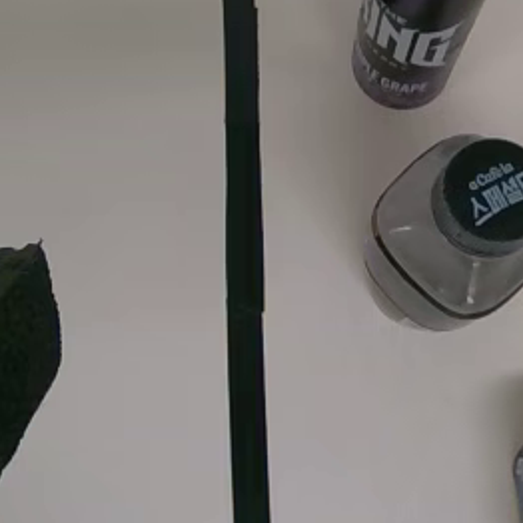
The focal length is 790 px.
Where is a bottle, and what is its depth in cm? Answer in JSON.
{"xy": [462, 236], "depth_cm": 27.2}
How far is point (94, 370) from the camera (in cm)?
39.9
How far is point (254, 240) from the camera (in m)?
0.42
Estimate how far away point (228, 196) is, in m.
0.43
